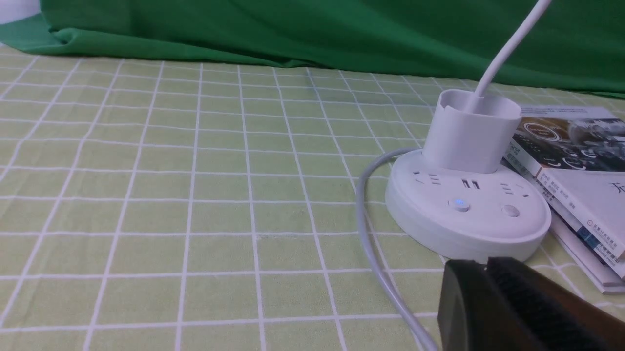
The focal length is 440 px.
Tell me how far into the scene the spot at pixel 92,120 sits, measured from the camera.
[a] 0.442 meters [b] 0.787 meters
[a]
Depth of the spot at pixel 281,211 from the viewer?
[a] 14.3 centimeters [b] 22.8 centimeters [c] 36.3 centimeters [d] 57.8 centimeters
[c]
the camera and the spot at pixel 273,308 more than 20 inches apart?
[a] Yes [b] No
[b]
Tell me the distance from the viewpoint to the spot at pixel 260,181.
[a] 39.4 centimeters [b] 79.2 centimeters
[a]
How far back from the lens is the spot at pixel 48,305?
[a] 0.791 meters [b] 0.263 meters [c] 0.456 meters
[b]
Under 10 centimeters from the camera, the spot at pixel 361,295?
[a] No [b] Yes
[a]
